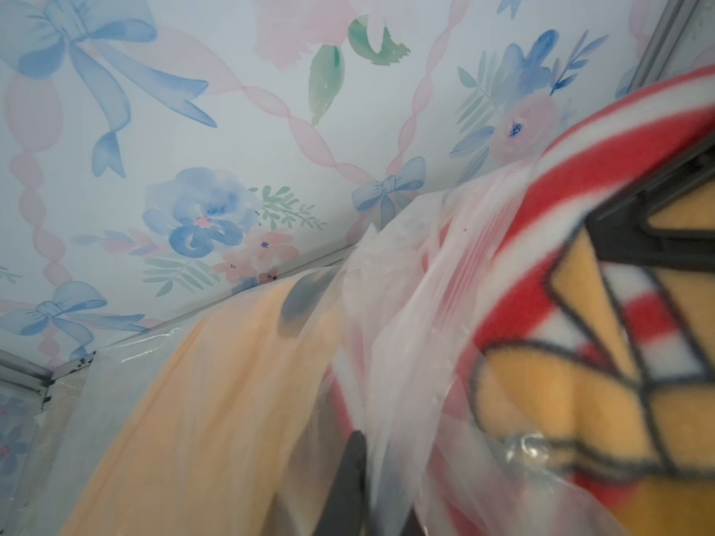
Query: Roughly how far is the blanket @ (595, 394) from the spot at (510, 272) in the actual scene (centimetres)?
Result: 6.2cm.
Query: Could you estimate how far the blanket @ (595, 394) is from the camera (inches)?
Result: 4.6in.
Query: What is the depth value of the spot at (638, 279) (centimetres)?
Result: 12.8cm.
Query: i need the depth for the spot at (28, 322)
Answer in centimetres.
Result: 48.1cm.
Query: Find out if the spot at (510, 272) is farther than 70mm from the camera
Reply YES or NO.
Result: YES.
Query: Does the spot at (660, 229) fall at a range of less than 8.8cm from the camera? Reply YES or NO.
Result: NO.
